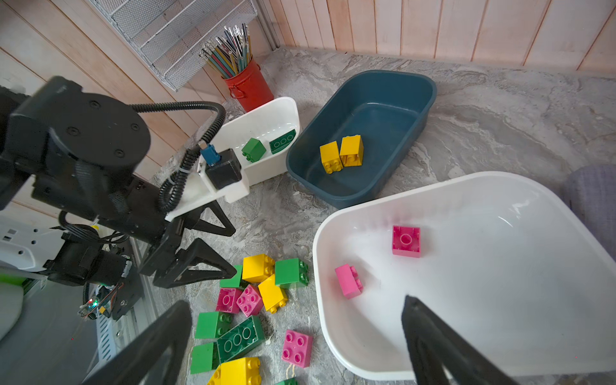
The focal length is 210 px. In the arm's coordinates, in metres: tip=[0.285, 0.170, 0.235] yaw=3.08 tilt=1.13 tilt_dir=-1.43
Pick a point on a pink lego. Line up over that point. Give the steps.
Pink lego: pixel (298, 342)
Spot straight below the gripper: (363, 336)
Offset right in the image: about -0.079 m
Offset up in the image: about -0.005 m
Image right, in the arm's axes = (cos(yaw), sin(yaw)) = (cos(3.08), sin(3.08)) = (-0.998, 0.062)
Image up, in the arm's axes = (-sin(yaw), cos(yaw)) = (-0.062, -0.998)
Move = offset right * image right + offset up * image up = -0.079 * (-0.998, 0.062) + (-0.005) * (-0.062, -0.998) = (0.079, 0.000) m
Goal = tip + move = (0.285, 0.170) + (0.079, 0.000) = (0.364, 0.170) m
Length of the move = sqrt(0.079^2 + 0.000^2) = 0.079 m
Already lined up (within 0.02 m)? 0.079 >= 0.02, so no
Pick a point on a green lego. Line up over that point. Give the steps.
Green lego: pixel (242, 338)
Spot straight below the gripper: (363, 336)
Offset right in the image: about -0.163 m
Offset up in the image: about 0.001 m
Image right, in the arm's axes = (cos(yaw), sin(yaw)) = (cos(3.08), sin(3.08)) = (-0.998, 0.062)
Image up, in the arm's axes = (-sin(yaw), cos(yaw)) = (-0.062, -0.998)
Move = offset right * image right + offset up * image up = -0.163 * (-0.998, 0.062) + 0.001 * (-0.062, -0.998) = (0.163, -0.011) m
Goal = tip + move = (0.285, 0.170) + (0.163, -0.011) = (0.448, 0.159) m
Length of the move = sqrt(0.163^2 + (-0.011)^2) = 0.163 m
Already lined up (within 0.02 m)? 0.163 >= 0.02, so no
